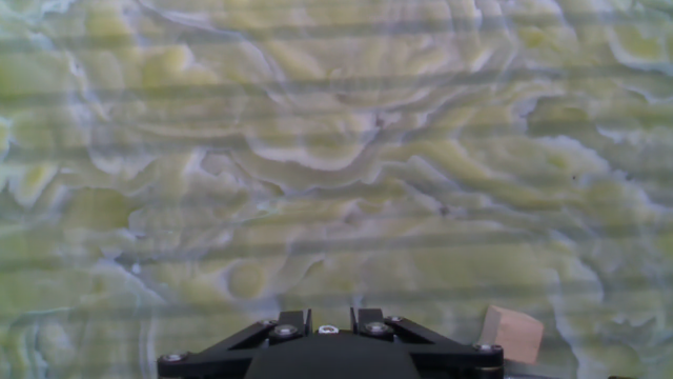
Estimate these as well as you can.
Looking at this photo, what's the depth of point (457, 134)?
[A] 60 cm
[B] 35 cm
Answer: B
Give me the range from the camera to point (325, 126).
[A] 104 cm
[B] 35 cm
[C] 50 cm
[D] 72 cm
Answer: B
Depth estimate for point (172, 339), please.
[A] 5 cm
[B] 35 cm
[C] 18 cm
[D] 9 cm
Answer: B
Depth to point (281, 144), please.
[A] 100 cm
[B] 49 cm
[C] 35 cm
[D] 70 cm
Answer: C
